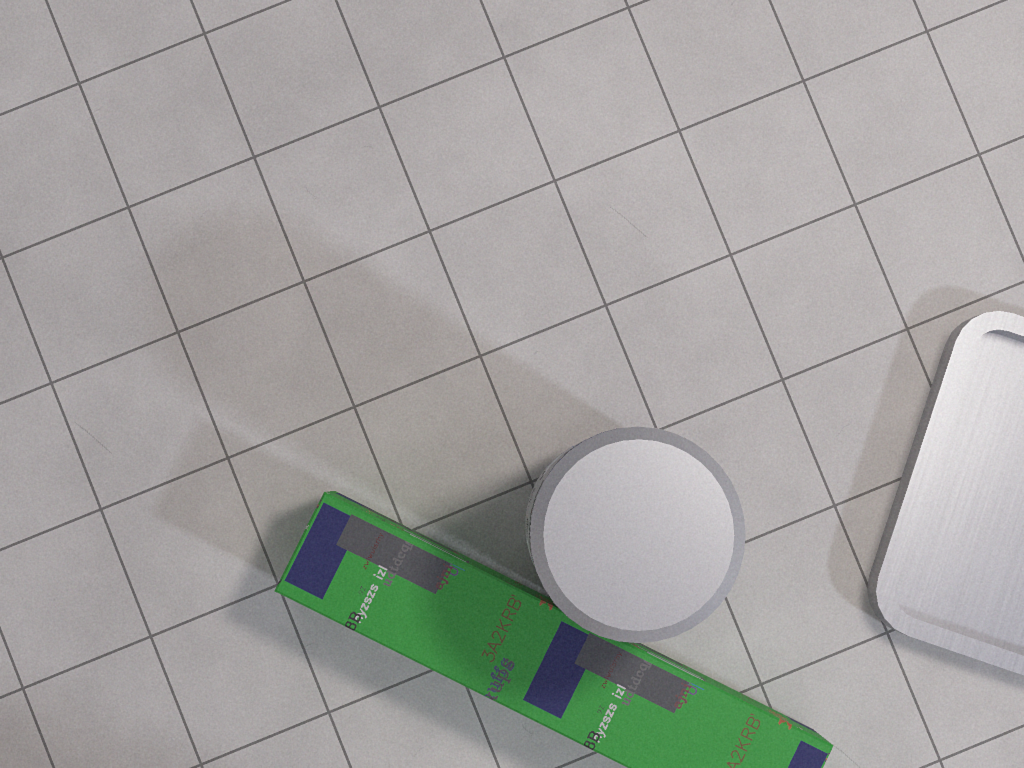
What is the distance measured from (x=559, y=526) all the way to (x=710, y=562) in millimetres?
47

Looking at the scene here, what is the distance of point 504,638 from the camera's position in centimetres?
61.7

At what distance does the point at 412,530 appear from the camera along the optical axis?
2.144 ft

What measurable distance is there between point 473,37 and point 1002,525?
0.269 metres

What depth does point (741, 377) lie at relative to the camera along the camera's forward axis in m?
0.666

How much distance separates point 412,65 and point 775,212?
147mm

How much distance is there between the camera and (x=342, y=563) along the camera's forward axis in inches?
24.33

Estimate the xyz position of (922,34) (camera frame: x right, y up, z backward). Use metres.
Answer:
(0.155, 0.132, -0.674)

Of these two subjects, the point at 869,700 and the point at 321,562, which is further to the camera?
the point at 869,700

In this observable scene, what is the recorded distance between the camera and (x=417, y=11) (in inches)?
26.50

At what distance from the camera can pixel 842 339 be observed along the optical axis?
66.7 cm

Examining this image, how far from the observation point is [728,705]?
616 millimetres

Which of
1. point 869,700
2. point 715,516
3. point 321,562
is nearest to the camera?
point 715,516

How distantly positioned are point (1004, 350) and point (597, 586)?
0.702 ft

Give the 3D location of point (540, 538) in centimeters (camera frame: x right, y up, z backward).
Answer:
(0.9, -4.7, -54.2)

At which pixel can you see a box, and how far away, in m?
(530, 650), 0.617 m

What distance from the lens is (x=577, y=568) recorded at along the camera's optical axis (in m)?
0.540

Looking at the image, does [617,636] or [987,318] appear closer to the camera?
[617,636]
